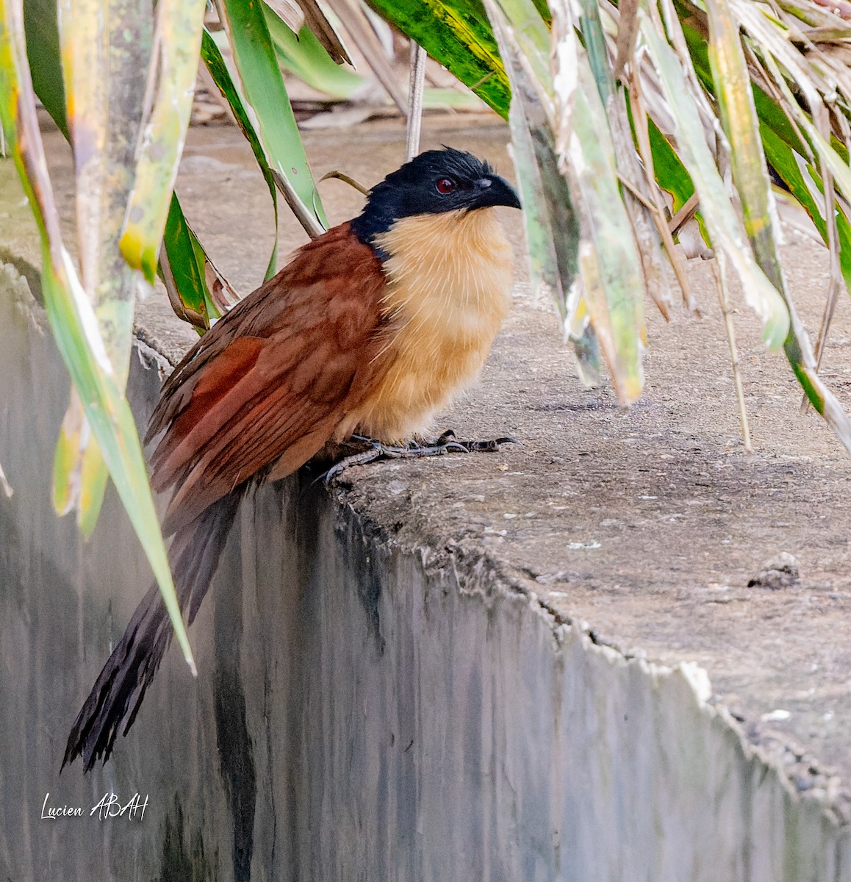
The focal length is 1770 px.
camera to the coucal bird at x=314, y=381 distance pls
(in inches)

34.8 inches.

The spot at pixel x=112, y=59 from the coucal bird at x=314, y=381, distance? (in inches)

10.4 inches.

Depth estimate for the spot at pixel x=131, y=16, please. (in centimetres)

65.5 centimetres.

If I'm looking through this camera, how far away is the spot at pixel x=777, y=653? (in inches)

26.2 inches.

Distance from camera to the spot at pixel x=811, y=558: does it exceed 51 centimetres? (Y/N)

Y.

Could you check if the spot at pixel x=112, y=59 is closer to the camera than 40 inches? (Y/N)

Y.

